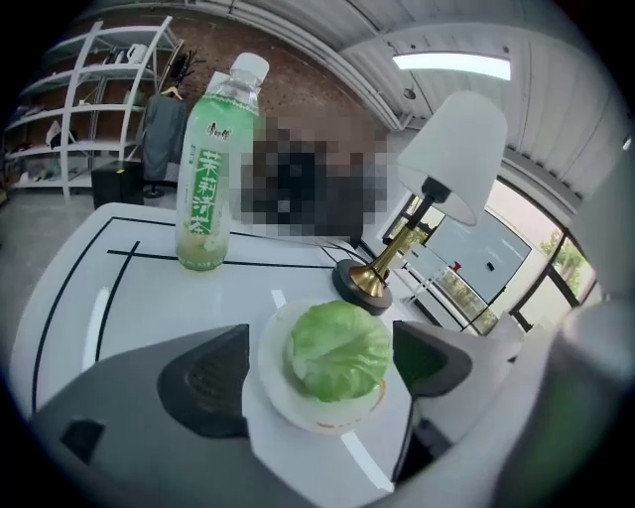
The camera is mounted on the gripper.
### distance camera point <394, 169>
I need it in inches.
96.8 in

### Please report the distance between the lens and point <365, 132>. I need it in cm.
230.0 cm

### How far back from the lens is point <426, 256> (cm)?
183.4 cm

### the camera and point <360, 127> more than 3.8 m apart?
no

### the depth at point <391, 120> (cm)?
206.5 cm

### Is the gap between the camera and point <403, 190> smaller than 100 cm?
no

